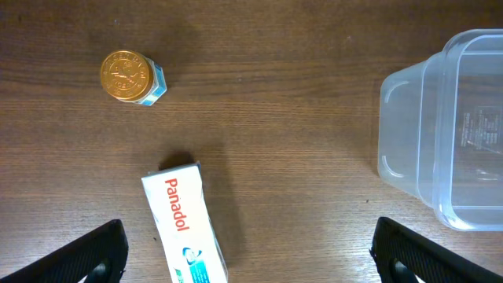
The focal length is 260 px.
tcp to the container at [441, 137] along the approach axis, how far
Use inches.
3.1 in more.
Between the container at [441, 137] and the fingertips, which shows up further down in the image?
In the image, the fingertips appear further down.
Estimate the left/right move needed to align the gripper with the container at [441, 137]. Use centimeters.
Around 12.4 cm right.
